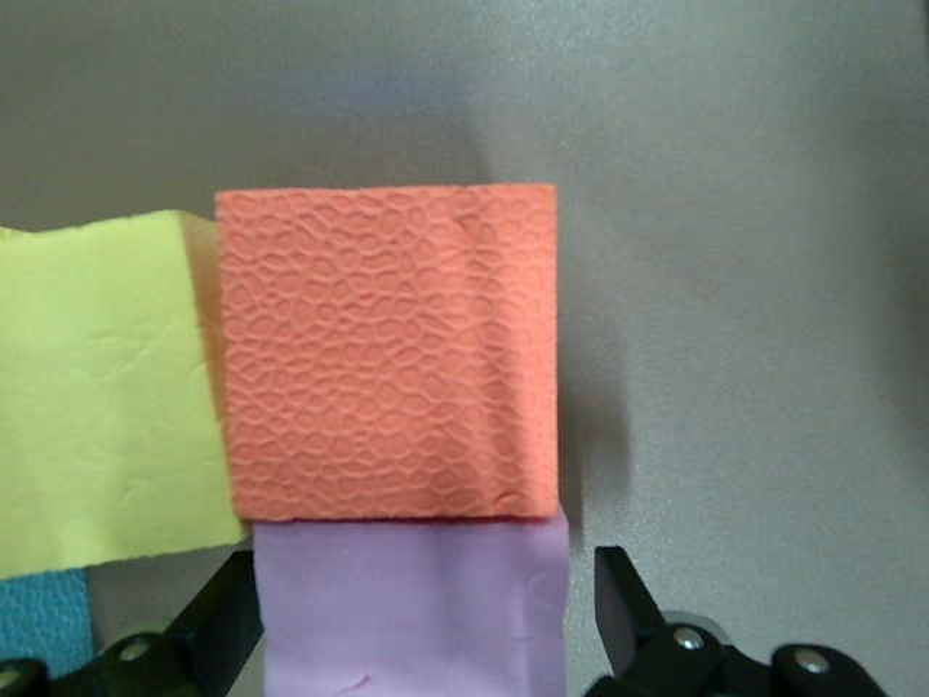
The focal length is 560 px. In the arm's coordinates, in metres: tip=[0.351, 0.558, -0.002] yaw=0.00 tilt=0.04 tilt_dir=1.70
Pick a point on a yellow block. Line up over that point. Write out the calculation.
Yellow block: pixel (113, 450)
Where the gripper would land: (430, 555)
Offset right in the image ≈ -0.055 m
Offset up in the image ≈ 0.046 m
Image right, in the arm's axes = (cos(yaw), sin(yaw)) = (cos(0.00), sin(0.00)) = (1.000, 0.000)
Image up, in the arm's axes = (-sin(yaw), cos(yaw)) = (0.000, 1.000)
Move = offset right * image right + offset up * image up = -0.055 * (1.000, 0.000) + 0.046 * (0.000, 1.000) = (-0.055, 0.046) m
Target = tip + move = (0.351, 0.558) + (-0.055, 0.046) = (0.296, 0.604) m
Length of the move = sqrt((-0.055)^2 + 0.046^2) = 0.072 m
Lined up already (within 0.02 m)? 0.072 >= 0.02, so no
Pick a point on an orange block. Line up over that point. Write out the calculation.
Orange block: pixel (388, 312)
Where the gripper would land: (430, 555)
Offset right in the image ≈ -0.003 m
Offset up in the image ≈ 0.071 m
Image right, in the arm's axes = (cos(yaw), sin(yaw)) = (cos(0.00), sin(0.00)) = (1.000, 0.000)
Image up, in the arm's axes = (-sin(yaw), cos(yaw)) = (0.000, 1.000)
Move = offset right * image right + offset up * image up = -0.003 * (1.000, 0.000) + 0.071 * (0.000, 1.000) = (-0.003, 0.071) m
Target = tip + move = (0.351, 0.558) + (-0.003, 0.071) = (0.348, 0.629) m
Length of the move = sqrt((-0.003)^2 + 0.071^2) = 0.071 m
Lined up already (within 0.02 m)? 0.071 >= 0.02, so no
